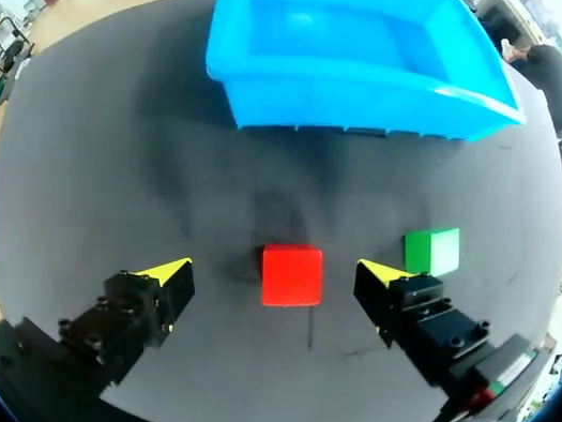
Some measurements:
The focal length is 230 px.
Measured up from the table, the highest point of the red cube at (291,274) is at 2.8 centimetres.
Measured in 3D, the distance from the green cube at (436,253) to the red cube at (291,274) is 9.1 centimetres.
